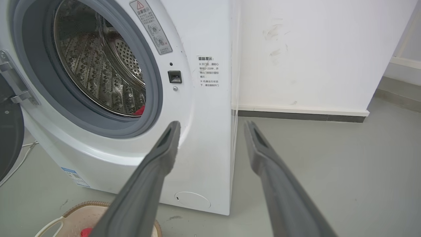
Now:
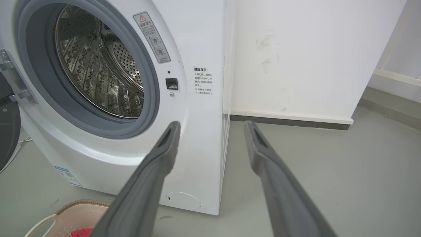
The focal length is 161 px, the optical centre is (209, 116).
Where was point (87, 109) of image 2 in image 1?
[91, 108]
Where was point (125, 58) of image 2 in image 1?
[128, 56]
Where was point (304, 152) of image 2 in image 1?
[318, 147]
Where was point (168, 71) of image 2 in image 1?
[170, 63]
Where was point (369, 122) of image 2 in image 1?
[386, 113]
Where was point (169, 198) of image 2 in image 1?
[177, 198]
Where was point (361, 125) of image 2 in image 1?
[377, 117]
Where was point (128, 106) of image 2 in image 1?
[133, 105]
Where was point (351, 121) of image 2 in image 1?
[367, 113]
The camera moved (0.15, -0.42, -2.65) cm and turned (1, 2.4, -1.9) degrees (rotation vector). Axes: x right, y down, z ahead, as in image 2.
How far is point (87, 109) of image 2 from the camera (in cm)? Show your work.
In image 1: (91, 108)
Lens distortion: small
Without the rotation = (91, 108) rotated by (-1, -2.4, 1.9) degrees = (81, 106)
Parallax in x = 81 − 87 = -6 px, too small to triangulate
Depth ≈ 47.8 cm
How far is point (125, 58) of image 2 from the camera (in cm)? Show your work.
In image 1: (128, 56)
Lens distortion: small
Without the rotation = (128, 56) rotated by (-1, -2.4, 1.9) degrees = (122, 55)
Parallax in x = 122 − 125 = -3 px, too small to triangulate
Depth ≈ 73.0 cm
